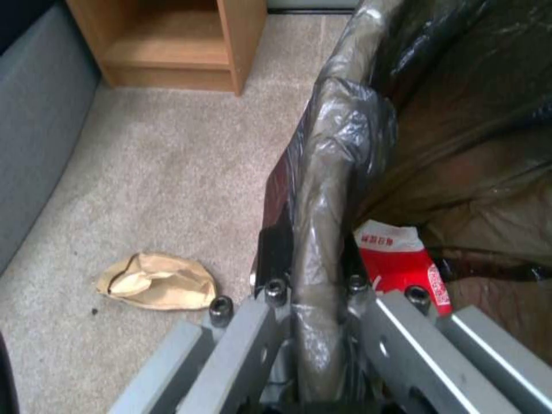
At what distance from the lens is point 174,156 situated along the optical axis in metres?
0.683

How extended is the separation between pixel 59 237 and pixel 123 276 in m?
0.252

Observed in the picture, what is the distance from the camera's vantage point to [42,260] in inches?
23.11

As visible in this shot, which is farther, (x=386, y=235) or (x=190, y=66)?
(x=190, y=66)

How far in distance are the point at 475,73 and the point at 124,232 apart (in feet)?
2.047

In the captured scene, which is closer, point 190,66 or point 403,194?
point 403,194

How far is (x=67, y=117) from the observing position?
694 mm

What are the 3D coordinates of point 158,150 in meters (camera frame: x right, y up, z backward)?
(-0.288, 0.113, -0.697)

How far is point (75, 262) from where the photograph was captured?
0.578 meters

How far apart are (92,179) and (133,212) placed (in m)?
0.151

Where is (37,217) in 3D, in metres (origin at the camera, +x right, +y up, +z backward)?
(-0.539, -0.010, -0.633)

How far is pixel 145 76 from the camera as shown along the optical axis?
2.606 feet

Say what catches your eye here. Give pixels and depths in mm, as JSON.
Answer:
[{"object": "brown wrapper", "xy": [155, 281], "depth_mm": 477}]

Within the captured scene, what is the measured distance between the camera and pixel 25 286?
0.561 metres

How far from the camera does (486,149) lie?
21.6 cm

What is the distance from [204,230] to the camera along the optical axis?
57.9 centimetres

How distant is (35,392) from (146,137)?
45.4 centimetres
